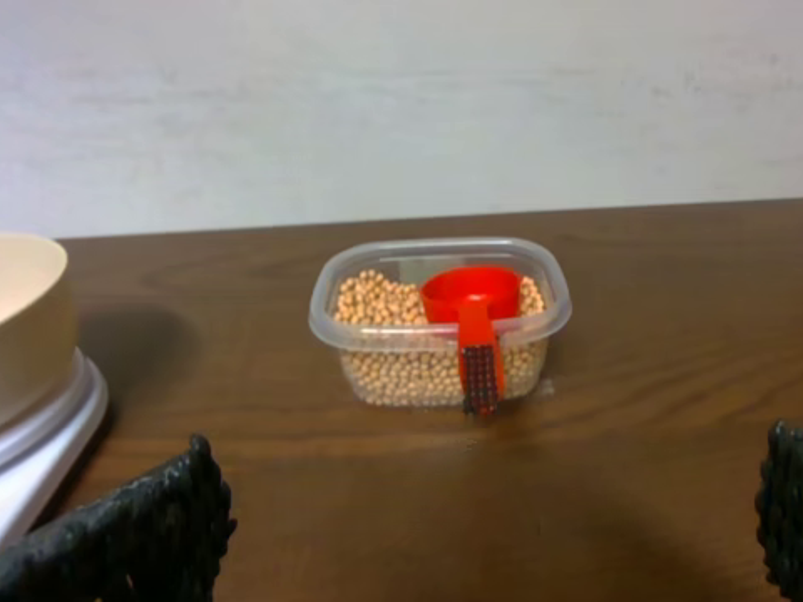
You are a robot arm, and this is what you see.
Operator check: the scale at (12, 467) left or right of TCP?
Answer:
left
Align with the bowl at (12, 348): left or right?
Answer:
left
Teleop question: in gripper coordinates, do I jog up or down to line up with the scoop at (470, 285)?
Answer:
down
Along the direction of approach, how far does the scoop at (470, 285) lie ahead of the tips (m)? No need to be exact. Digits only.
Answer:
0.26
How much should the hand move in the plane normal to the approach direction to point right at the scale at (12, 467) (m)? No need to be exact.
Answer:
left by 0.25; down by 0.13
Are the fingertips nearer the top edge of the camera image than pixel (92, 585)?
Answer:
yes
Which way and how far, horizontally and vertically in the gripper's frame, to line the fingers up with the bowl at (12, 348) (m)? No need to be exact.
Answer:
left by 0.23; down by 0.06
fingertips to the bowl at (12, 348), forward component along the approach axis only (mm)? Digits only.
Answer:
157
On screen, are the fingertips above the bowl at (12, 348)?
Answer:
no
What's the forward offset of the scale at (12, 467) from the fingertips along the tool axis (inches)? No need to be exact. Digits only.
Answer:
6
